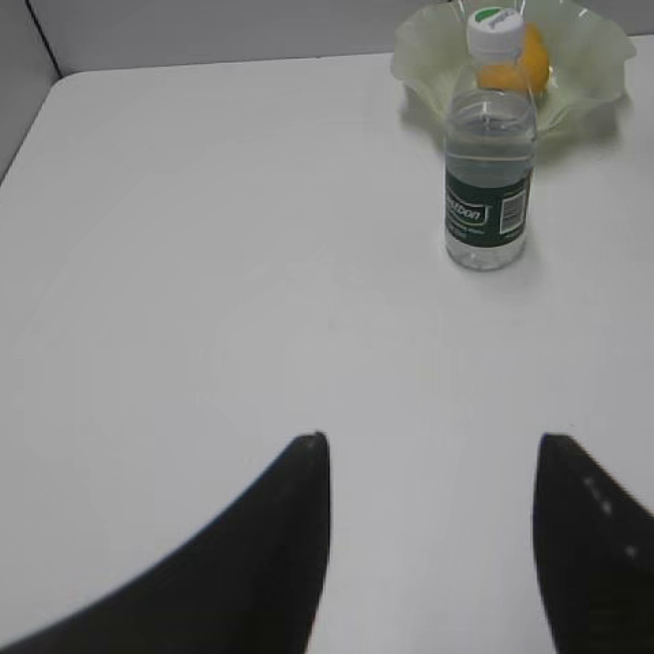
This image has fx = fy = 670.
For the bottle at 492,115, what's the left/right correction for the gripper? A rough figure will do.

Right: 4 centimetres.

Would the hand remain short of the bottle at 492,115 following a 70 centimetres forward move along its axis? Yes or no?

No.

